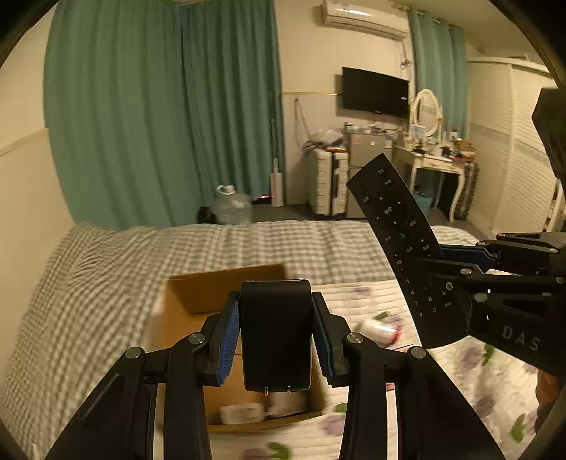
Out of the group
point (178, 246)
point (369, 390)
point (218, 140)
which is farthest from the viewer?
point (218, 140)

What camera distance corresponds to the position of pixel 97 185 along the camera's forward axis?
81.6 centimetres

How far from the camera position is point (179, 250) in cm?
51.5

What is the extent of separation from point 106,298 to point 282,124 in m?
2.045

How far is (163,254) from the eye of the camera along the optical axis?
1.646 ft

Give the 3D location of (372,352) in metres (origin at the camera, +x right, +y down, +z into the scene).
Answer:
(0.035, 0.039, 0.065)

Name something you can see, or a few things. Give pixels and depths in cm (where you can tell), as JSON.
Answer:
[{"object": "water jug", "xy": [232, 207]}, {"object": "grey checked sheet", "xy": [106, 269], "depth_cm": 42.9}, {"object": "open cardboard box", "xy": [216, 290], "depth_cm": 34.1}]

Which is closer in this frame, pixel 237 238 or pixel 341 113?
pixel 237 238

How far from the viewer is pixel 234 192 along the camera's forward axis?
161.5cm

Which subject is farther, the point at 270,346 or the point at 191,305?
the point at 191,305

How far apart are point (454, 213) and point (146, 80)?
10.610ft

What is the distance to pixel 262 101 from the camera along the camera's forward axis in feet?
5.898

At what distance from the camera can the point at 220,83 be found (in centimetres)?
168.8

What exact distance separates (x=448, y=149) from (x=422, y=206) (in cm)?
71.9

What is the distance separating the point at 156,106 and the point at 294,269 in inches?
63.16

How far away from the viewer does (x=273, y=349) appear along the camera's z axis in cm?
10.0

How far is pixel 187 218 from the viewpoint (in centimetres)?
187.8

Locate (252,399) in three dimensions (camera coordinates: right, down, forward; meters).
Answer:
(-0.032, 0.237, 0.265)
